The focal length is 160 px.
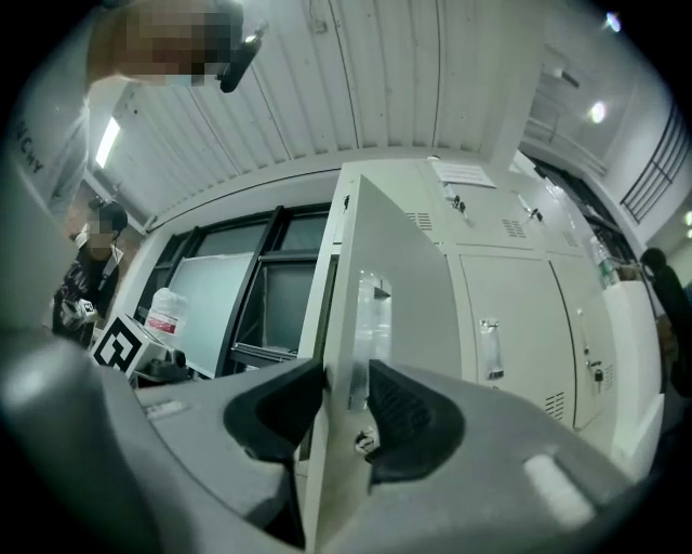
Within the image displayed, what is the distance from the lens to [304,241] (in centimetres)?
162.3

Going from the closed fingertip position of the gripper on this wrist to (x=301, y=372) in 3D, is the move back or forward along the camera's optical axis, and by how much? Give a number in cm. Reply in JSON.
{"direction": "back", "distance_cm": 1.9}

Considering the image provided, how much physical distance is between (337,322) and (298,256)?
1.27 meters

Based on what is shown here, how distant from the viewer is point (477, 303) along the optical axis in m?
0.27

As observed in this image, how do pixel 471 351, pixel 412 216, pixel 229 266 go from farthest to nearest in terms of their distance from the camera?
pixel 229 266, pixel 412 216, pixel 471 351

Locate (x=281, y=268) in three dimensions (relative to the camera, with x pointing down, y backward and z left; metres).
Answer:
(-0.081, -1.398, 0.593)

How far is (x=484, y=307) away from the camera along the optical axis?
0.26m

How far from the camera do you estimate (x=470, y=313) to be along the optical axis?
0.26 m

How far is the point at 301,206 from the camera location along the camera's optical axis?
1.73m

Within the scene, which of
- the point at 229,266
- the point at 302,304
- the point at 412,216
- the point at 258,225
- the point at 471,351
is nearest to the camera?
the point at 471,351

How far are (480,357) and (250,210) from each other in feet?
7.81

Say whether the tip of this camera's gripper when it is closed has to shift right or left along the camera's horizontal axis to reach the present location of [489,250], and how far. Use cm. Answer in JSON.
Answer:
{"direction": "right", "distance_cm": 34.0}

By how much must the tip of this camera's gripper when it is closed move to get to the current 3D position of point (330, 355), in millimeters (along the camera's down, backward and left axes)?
(4, -7, 6)

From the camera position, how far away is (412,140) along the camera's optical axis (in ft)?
4.00

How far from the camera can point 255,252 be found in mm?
1406

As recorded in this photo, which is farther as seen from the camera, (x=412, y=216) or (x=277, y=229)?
(x=277, y=229)

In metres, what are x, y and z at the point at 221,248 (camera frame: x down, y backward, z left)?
(-0.393, -1.828, 1.680)

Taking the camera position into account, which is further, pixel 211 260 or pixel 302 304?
pixel 211 260

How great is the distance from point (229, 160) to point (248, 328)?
1.92 metres

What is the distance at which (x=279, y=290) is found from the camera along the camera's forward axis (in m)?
1.35

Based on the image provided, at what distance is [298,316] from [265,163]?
1732mm

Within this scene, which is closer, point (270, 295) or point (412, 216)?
point (412, 216)

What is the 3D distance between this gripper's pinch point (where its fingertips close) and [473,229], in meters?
0.44

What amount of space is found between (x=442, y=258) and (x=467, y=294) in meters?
0.09

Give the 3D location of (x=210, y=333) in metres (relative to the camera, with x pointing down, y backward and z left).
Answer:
(0.505, -1.175, 1.243)

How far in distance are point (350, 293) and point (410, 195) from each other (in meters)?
0.44

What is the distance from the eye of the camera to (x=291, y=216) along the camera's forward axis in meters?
1.82
